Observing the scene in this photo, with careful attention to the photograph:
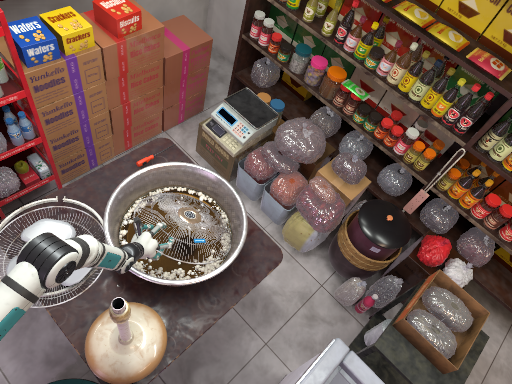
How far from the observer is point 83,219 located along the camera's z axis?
1.677 meters

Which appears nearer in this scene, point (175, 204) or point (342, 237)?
point (175, 204)

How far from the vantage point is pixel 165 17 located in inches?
129.97

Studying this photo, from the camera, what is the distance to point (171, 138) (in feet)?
10.139

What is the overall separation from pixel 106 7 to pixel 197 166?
1.097 metres

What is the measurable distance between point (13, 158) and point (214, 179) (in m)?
1.459

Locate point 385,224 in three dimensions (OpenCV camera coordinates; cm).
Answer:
(76.0, 19.1, 230.5)

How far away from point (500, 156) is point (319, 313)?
1.388 m

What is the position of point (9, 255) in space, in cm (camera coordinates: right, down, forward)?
(-98.8, 25.5, 157.5)

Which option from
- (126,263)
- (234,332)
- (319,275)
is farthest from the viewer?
(319,275)

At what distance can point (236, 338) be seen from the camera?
2341 millimetres

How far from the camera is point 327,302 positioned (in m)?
2.591

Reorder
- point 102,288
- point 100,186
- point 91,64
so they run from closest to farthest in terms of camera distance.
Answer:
point 102,288, point 100,186, point 91,64

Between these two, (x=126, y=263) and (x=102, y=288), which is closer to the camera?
(x=126, y=263)

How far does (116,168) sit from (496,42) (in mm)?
2015

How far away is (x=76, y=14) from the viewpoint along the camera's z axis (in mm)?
2054

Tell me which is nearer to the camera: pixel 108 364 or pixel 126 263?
pixel 126 263

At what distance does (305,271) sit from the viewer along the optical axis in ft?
8.808

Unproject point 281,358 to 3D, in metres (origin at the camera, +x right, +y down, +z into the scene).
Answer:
(0.151, 0.988, 2.331)

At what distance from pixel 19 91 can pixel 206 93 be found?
1.795 m

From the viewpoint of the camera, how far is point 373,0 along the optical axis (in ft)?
6.821

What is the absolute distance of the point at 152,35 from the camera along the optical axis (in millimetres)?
2330

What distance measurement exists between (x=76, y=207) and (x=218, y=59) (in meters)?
2.443
